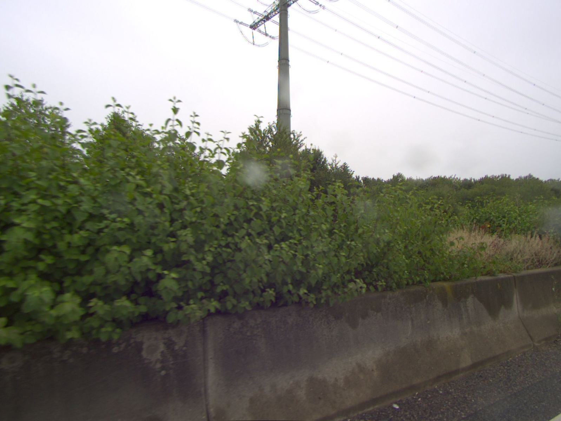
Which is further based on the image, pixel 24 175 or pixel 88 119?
pixel 88 119

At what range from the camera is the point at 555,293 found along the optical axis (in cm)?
492

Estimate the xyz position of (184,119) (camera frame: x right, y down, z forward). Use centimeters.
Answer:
(-72, -66, 258)

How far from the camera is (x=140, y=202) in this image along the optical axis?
204 centimetres

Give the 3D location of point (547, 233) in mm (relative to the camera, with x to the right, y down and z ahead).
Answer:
(4443, 368, 5941)

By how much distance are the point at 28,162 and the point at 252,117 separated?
4.72ft

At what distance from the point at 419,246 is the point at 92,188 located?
2.94 metres

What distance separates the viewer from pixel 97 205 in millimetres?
2007

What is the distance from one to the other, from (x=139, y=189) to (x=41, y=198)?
0.61 m

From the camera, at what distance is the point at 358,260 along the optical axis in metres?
3.04

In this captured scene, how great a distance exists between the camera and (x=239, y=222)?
2591 mm

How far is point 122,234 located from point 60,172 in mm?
579

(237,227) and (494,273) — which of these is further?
(494,273)

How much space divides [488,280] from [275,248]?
2.92 m

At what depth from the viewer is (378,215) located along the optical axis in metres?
3.30

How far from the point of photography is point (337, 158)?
38.1m

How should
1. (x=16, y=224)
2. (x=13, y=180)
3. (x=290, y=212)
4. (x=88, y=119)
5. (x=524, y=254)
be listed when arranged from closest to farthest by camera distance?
1. (x=16, y=224)
2. (x=13, y=180)
3. (x=88, y=119)
4. (x=290, y=212)
5. (x=524, y=254)

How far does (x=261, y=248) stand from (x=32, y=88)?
176 cm

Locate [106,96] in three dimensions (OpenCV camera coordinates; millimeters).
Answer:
(-1199, -754, 2332)

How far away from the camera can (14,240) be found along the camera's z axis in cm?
162

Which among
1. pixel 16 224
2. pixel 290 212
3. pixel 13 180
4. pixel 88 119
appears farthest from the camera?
pixel 290 212

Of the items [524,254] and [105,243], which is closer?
[105,243]

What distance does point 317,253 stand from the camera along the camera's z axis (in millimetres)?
2644
